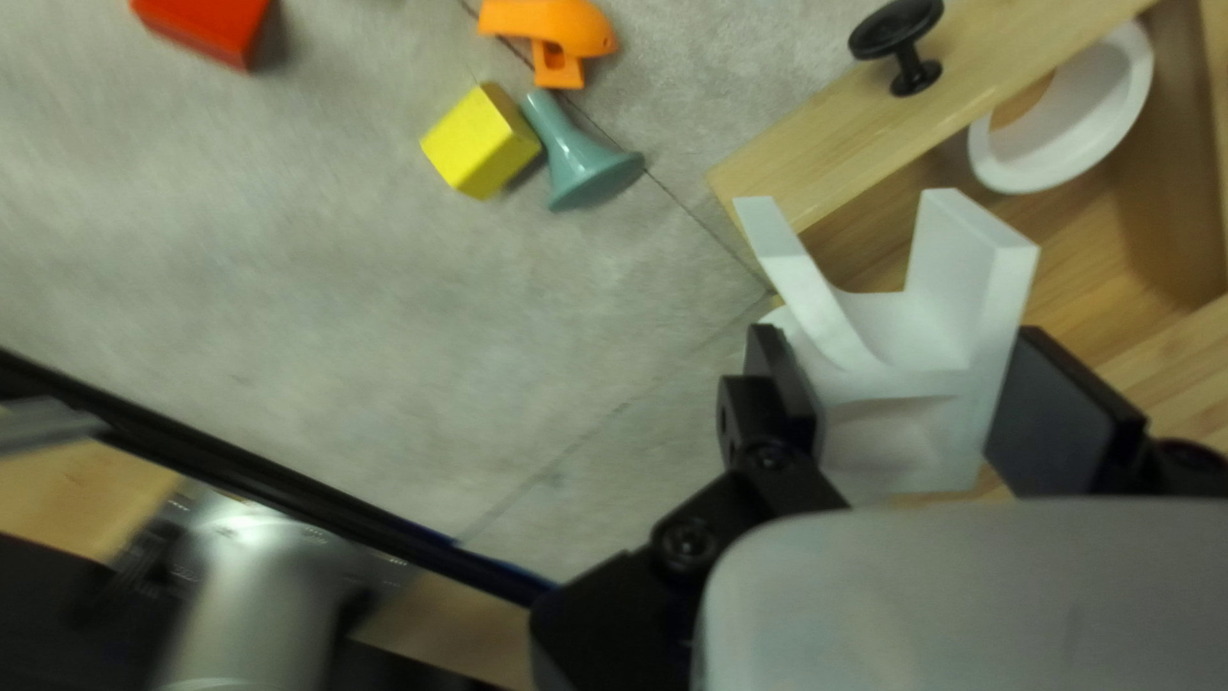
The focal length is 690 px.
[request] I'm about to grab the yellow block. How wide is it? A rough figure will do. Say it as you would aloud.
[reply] Two inches
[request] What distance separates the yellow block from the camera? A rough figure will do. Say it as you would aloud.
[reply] Twelve inches
